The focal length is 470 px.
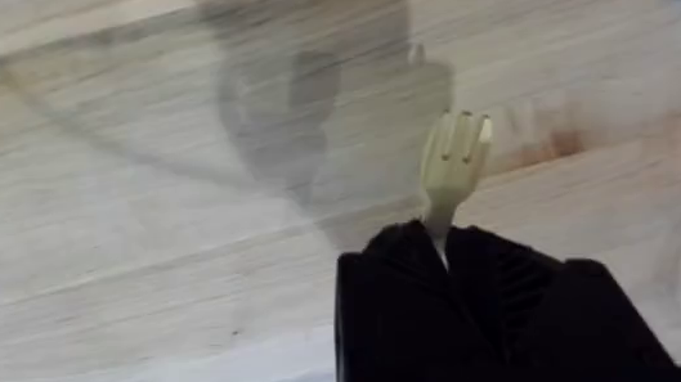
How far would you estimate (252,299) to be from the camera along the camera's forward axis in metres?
0.32

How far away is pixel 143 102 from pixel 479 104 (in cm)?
18.5

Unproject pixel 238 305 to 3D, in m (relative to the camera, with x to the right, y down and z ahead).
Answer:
(-0.070, 0.079, 0.320)

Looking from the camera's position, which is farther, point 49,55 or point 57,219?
point 57,219

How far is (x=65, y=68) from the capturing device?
227 mm

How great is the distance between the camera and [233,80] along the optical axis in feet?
0.80

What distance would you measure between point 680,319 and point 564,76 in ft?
0.90

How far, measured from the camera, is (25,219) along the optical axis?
26.2cm

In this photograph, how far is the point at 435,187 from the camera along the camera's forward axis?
7.64 inches

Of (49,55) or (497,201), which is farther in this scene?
(497,201)

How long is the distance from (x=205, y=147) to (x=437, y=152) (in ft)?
0.44

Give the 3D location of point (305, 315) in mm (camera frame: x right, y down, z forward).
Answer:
(-25, 90, 335)

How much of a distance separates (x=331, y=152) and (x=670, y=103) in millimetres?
211

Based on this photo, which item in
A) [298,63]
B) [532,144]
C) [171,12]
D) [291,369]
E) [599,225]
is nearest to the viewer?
[171,12]

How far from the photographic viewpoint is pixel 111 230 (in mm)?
275

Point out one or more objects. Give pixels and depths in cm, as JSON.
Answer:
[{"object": "utensil", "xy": [455, 160], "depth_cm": 19.1}]

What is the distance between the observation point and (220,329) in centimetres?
32.9

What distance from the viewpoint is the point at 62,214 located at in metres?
0.27
